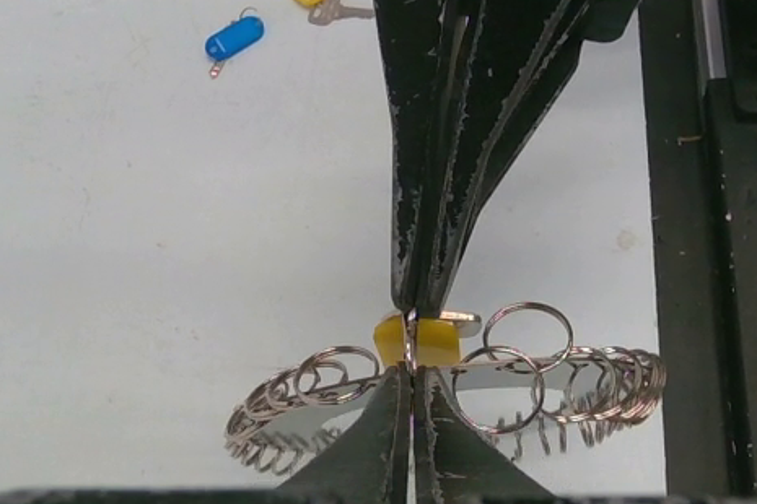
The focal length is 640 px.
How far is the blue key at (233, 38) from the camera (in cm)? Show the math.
Actual size ≈ 4.9 cm
Edge pixels: (207, 55), (261, 21)
Size in pixels = √((261 - 207)² + (55 - 21)²) = 64 px
Depth = focal length × actual size / size in pixels = 640 × 4.9 / 64 = 49.0 cm
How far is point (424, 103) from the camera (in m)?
0.13
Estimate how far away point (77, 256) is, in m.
0.45
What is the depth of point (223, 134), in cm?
46.4
